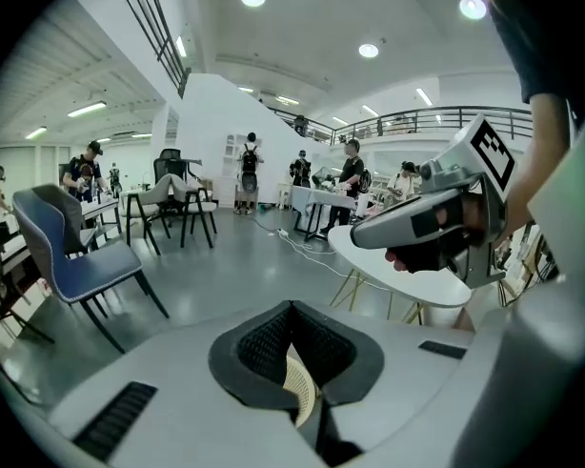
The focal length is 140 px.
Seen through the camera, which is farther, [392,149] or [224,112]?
[392,149]

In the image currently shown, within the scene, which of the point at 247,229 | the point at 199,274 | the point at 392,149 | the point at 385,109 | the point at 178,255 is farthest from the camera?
the point at 385,109

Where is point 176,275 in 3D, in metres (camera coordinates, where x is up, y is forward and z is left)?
(-0.373, 1.029, 1.005)

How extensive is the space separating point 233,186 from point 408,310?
4062 mm

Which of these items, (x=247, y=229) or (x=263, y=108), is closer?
(x=247, y=229)

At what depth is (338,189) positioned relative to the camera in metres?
2.095

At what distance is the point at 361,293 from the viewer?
1273 millimetres

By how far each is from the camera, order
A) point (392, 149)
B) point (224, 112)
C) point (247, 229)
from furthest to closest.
point (392, 149), point (224, 112), point (247, 229)

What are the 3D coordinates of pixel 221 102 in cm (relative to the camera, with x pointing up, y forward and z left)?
(359.9, 283.5, 193.0)

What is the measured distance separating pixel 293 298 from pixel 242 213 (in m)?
2.614

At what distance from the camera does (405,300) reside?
3.909 feet

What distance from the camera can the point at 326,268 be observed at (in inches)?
63.78

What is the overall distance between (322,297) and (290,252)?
2.699 feet

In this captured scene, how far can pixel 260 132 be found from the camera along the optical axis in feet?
11.775

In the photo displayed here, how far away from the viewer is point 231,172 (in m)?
3.650

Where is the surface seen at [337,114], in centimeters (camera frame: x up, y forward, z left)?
(731.4, 711.8, -282.2)

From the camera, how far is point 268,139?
377.0cm

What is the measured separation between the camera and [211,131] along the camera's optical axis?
3.043 metres

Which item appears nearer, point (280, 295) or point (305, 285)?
point (280, 295)

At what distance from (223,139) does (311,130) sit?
452.0 centimetres

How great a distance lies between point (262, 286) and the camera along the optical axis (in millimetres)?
1175

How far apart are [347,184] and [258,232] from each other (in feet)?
5.239

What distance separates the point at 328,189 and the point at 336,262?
1271 millimetres
